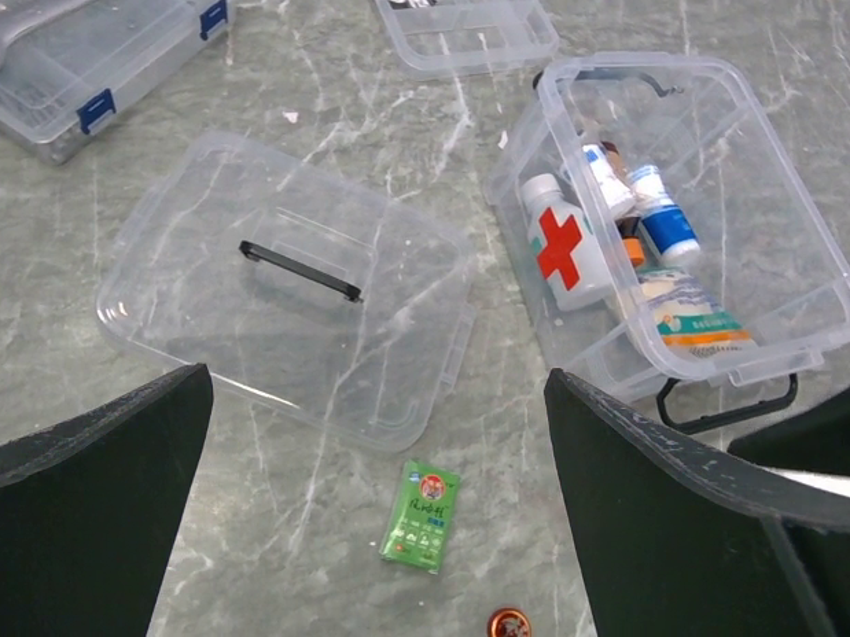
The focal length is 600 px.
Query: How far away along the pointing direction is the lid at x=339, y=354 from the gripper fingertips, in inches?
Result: Roughly 6 in
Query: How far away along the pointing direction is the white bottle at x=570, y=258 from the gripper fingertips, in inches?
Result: Roughly 7 in
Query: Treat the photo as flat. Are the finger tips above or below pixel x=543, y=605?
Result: Above
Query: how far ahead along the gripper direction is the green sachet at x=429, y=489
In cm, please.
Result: Roughly 6 cm
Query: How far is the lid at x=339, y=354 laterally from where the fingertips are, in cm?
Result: 4 cm left
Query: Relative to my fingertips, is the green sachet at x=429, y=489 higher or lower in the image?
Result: Lower
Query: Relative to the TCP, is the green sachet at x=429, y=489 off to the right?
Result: Yes
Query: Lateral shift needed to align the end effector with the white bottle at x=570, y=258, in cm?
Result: 11 cm right
